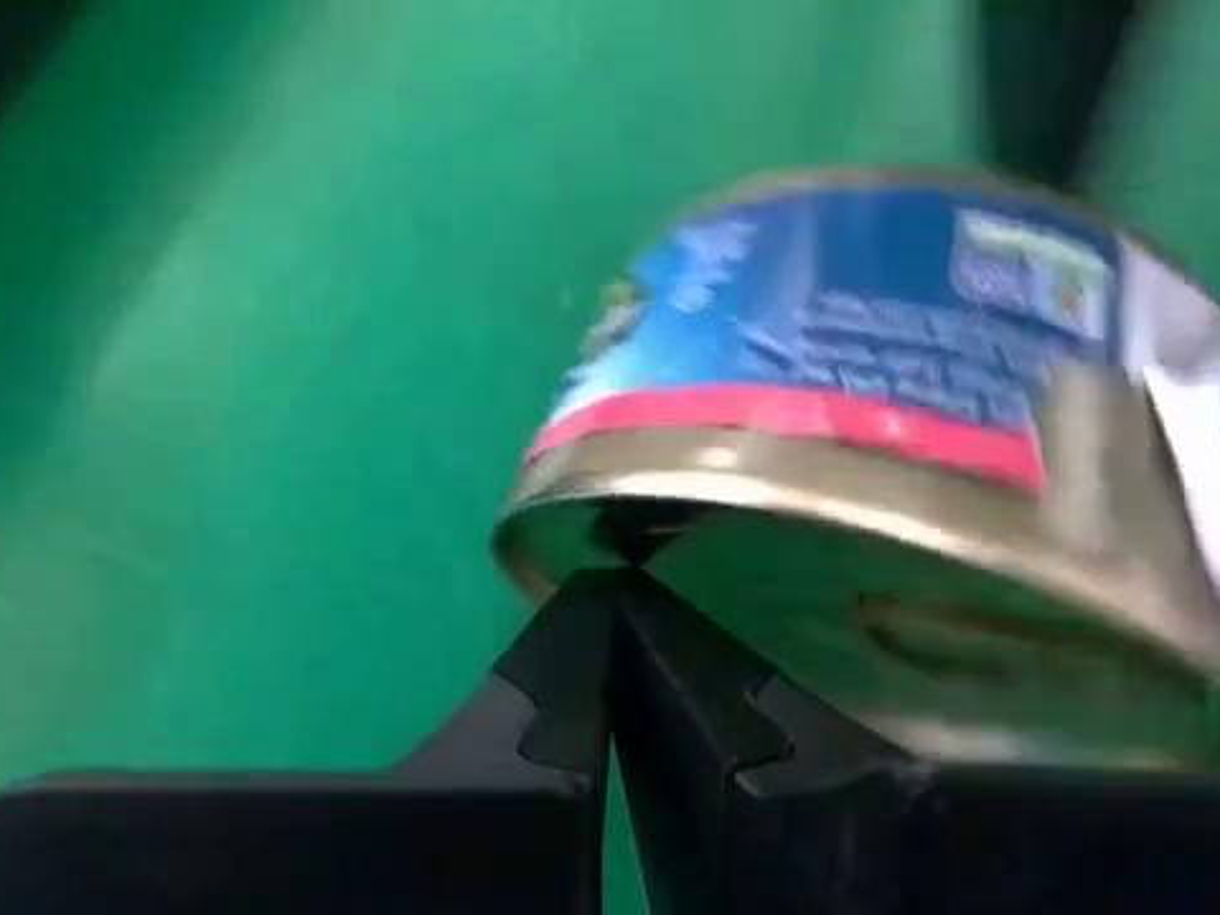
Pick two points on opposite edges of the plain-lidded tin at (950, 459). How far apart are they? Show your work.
Real size ≈ 5.8 cm
Endpoints: (603, 319), (1200, 560)
Size in the image = √((1200 − 603)² + (560 − 319)²) = 644 px
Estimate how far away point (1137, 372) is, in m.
0.073
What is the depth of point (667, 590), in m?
0.095
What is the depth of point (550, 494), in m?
0.079
